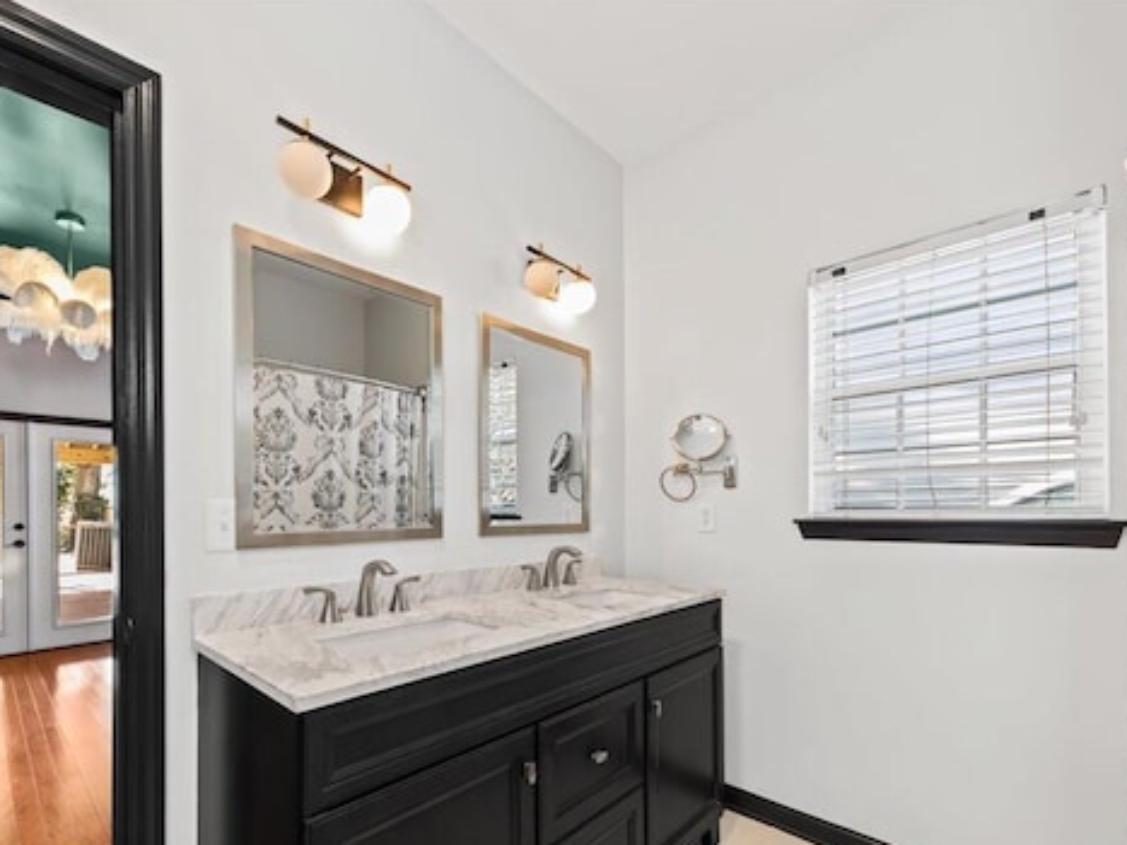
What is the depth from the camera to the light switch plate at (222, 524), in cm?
141.2
